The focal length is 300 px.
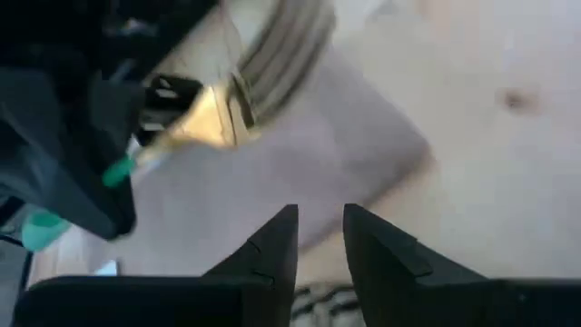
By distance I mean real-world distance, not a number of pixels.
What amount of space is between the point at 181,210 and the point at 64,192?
69mm

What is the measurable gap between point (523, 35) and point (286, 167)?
12.1 centimetres

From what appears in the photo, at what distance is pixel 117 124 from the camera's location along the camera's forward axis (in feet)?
0.524

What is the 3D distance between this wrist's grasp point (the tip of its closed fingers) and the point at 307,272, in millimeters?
40

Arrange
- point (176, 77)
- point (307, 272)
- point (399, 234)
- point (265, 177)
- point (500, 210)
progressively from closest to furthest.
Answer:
point (399, 234) → point (500, 210) → point (307, 272) → point (265, 177) → point (176, 77)

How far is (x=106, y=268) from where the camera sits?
0.221 metres

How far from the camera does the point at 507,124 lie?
114 mm

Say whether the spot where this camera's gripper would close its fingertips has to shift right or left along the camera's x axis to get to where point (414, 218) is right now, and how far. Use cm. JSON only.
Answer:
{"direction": "right", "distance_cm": 3.9}

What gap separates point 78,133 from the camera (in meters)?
0.142

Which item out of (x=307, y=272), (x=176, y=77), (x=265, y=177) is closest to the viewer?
(x=307, y=272)

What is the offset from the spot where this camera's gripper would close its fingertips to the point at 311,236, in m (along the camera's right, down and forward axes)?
(-0.001, 0.015, 0.031)

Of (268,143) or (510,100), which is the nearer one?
(510,100)

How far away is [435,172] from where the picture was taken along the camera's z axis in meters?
0.122

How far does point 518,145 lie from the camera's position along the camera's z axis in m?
0.109

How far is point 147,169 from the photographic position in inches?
9.58

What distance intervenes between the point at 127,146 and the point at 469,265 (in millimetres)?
167

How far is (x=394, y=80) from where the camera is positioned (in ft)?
0.495

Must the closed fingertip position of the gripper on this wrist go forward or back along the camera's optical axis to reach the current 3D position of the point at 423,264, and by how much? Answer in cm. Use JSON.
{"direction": "back", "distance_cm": 4.7}

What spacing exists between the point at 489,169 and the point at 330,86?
0.089 meters

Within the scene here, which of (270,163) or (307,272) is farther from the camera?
(270,163)

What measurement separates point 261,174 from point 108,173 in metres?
0.076

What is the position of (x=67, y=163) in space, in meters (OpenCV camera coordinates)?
(-0.105, -0.001, 0.137)

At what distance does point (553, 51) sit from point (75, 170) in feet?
0.695

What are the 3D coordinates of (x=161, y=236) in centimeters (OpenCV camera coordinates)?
(-8.8, 4.8, 19.7)

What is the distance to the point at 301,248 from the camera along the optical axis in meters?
0.141

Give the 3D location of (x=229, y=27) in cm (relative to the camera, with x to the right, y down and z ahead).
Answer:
(-5.8, -12.7, 27.1)

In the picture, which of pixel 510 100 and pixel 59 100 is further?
pixel 59 100
